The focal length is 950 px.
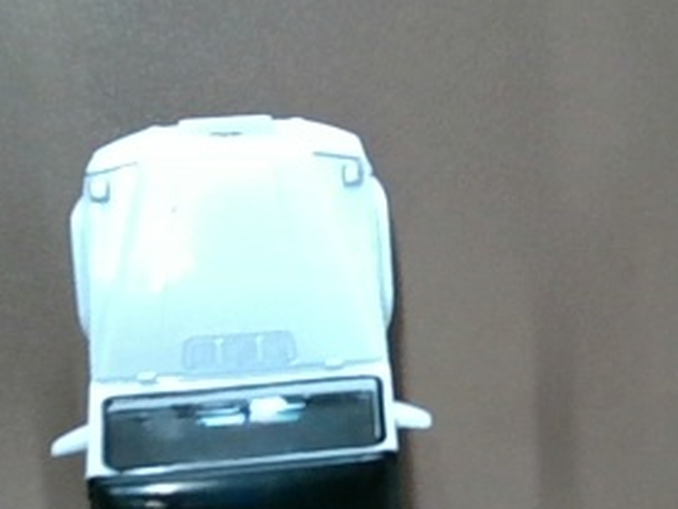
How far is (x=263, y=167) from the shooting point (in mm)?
152

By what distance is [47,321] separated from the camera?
0.578 feet

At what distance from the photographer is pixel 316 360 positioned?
0.486 feet

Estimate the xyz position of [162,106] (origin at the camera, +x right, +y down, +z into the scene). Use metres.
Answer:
(-0.032, -0.027, 0.177)

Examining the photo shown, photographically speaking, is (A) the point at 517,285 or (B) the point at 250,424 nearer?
(B) the point at 250,424

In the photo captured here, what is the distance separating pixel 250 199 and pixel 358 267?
2.0 cm

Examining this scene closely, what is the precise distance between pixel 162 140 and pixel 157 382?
39mm

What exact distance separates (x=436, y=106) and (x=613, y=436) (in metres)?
0.073

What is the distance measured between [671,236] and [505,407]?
0.153 ft

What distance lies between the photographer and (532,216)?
182 millimetres

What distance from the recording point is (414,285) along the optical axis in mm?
181

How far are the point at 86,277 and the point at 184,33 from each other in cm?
5.2

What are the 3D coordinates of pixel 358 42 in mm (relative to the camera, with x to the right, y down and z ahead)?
(4, -39, 179)

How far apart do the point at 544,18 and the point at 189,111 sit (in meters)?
0.068

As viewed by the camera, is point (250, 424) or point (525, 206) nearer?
point (250, 424)

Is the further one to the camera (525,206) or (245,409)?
(525,206)

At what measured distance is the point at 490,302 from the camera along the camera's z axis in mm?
182

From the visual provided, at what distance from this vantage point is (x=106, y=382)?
14.5 centimetres

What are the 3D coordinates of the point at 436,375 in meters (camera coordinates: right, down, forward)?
(0.019, 0.024, 0.181)

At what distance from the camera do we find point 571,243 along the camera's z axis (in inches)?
7.19

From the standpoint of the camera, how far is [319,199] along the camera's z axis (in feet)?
0.500
